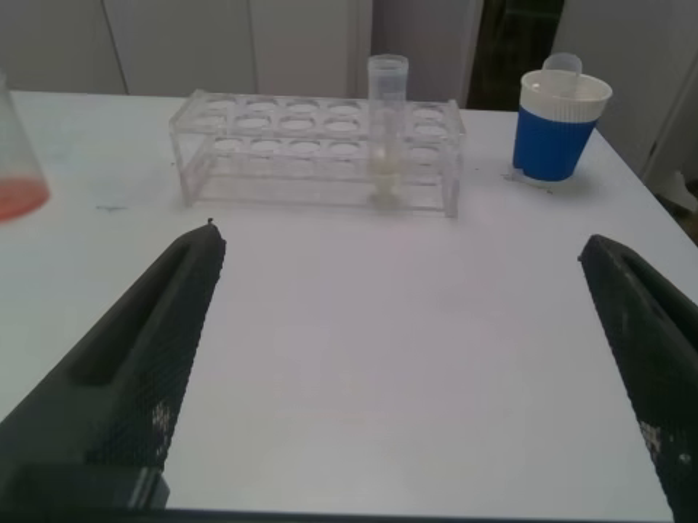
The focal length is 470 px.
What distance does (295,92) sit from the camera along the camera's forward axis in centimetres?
125.9

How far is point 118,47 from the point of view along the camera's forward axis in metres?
1.356

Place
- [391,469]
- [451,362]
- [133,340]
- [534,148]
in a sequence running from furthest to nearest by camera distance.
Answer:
[534,148]
[451,362]
[391,469]
[133,340]

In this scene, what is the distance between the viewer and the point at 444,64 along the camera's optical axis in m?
1.192

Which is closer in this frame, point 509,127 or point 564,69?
point 564,69

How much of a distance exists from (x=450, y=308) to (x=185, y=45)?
130.3 cm

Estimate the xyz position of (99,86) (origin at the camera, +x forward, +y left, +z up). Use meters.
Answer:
(1.400, 0.729, 0.512)

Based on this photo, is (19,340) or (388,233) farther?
(388,233)

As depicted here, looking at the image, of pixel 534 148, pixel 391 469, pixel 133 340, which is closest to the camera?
pixel 133 340

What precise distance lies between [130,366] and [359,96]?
113.6 centimetres

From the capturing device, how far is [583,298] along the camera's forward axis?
13.14 inches

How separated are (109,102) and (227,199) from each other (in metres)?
0.294

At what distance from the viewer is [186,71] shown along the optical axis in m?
1.380

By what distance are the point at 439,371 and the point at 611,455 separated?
10.0 cm

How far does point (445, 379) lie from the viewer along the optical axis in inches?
11.01

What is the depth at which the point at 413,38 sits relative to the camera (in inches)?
46.74

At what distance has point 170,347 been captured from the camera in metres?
0.089

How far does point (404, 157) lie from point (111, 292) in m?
0.243

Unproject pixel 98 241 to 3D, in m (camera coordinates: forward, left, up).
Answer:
(0.380, 0.199, 0.015)

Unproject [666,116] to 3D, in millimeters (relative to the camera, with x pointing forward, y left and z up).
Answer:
(1435, -992, 451)

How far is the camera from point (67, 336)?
0.304 metres

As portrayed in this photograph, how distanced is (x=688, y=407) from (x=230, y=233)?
35.2cm
